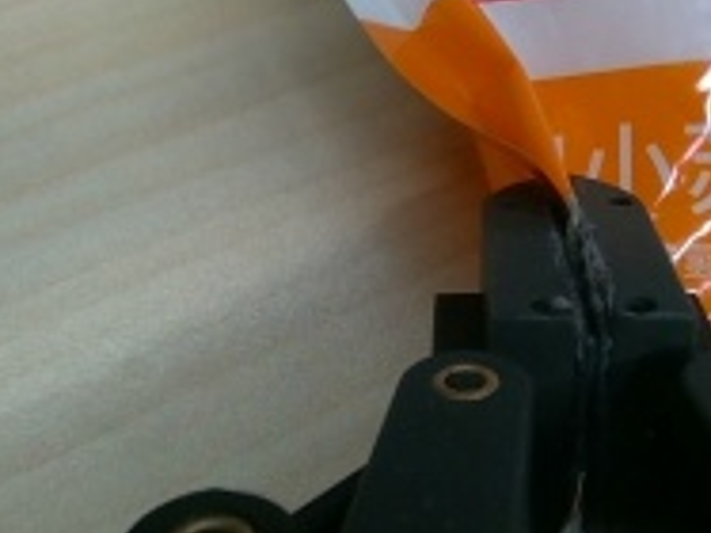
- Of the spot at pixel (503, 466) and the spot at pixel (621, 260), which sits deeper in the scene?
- It would be the spot at pixel (621, 260).
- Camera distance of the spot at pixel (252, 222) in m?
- The depth is 0.13 m.
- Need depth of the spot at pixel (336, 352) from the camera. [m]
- Close to 0.12 m.
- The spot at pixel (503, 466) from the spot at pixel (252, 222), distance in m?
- roughly 0.08 m
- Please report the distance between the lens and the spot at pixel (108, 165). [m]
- It's 0.13 m away.
